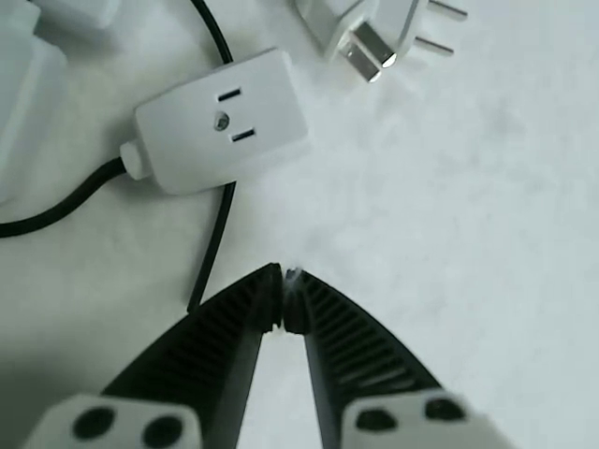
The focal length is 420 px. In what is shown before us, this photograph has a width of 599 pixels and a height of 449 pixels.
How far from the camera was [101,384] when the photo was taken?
0.444 feet

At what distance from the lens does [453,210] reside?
0.522 ft

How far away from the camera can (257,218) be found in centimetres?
14.4

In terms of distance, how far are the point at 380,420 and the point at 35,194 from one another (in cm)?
11.9

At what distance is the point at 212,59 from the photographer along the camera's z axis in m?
0.139

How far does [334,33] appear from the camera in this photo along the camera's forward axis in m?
0.138

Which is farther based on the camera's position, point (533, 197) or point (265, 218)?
point (533, 197)

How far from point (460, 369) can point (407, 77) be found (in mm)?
111

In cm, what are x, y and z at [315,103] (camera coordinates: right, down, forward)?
(0.3, -4.2, 14.7)

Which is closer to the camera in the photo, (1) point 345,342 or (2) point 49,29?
(1) point 345,342

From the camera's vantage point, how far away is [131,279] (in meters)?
0.136

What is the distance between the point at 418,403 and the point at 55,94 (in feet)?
0.418

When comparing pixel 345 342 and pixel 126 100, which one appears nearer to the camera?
pixel 345 342

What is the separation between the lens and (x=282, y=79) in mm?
113

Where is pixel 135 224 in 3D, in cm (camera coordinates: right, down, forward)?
(-5.5, 0.0, 13.6)

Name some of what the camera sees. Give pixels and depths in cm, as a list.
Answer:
- white pronged plug [384, 28]: 14.0 cm

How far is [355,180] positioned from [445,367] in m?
0.079

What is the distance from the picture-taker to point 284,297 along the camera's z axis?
5.02 inches
